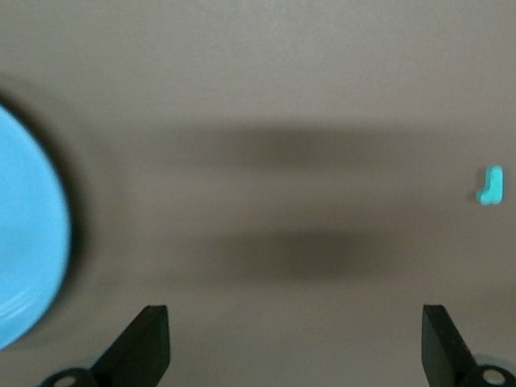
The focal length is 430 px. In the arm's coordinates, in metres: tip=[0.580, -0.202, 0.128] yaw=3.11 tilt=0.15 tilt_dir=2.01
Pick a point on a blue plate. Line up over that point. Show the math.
Blue plate: at (18, 226)
Going straight down, the gripper lands at: (295, 197)
Gap right in the picture ≈ -0.182 m
Gap up in the picture ≈ -0.009 m
Picture right, in the arm's axes = (cos(yaw), sin(yaw)) = (cos(3.11), sin(3.11)) = (-1.000, 0.032)
Picture up, in the arm's axes = (-sin(yaw), cos(yaw)) = (-0.032, -1.000)
Move = gap right · picture right + gap up · picture up = -0.182 · (-1.000, 0.032) + (-0.009) · (-0.032, -1.000) = (0.182, 0.003) m
Target = tip + move = (0.580, -0.202) + (0.182, 0.003) = (0.762, -0.199) m
Distance to move = √(0.182² + 0.003²) = 0.182 m
Lined up already (within 0.02 m)? 0.182 ≥ 0.02, so no
